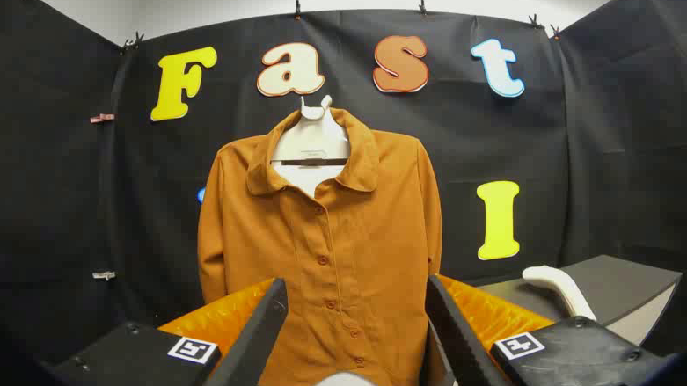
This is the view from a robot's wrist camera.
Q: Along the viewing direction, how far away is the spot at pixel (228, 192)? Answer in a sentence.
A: It's roughly 46.9 centimeters from the lens.
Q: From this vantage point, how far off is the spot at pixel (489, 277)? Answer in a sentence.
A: I'd estimate 93.5 centimeters.
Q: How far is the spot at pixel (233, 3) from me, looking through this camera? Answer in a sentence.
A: I'd estimate 97.8 centimeters.
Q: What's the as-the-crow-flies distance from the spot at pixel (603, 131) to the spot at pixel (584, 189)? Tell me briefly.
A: 28.9 centimeters
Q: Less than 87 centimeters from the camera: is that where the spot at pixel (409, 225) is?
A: yes
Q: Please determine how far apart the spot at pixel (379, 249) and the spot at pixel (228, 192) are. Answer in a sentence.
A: My estimate is 27.7 centimeters.
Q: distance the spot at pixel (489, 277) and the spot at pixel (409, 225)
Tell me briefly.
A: Roughly 70.0 centimeters in a straight line.
